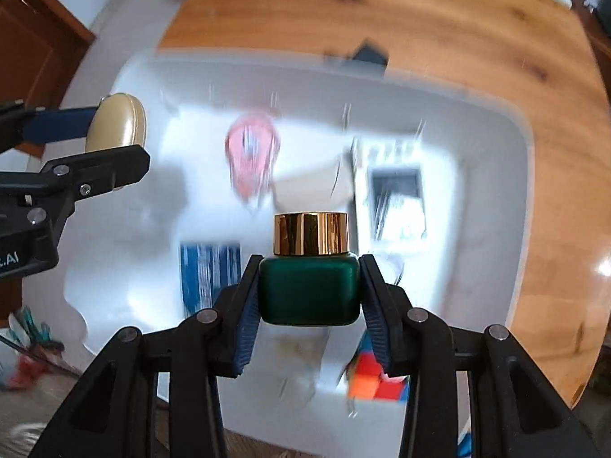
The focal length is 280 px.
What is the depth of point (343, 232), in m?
0.101
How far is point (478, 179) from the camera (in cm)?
19.6
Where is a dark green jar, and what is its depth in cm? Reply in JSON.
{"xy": [309, 289], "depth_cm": 8.8}
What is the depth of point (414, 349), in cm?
6.4
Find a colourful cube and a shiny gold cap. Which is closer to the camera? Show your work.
Colourful cube: pixel (374, 373), depth ≈ 14.6 cm
Shiny gold cap: pixel (311, 233), depth ≈ 9.5 cm
Depths: 9.5 < 14.6
Closer to the camera: shiny gold cap
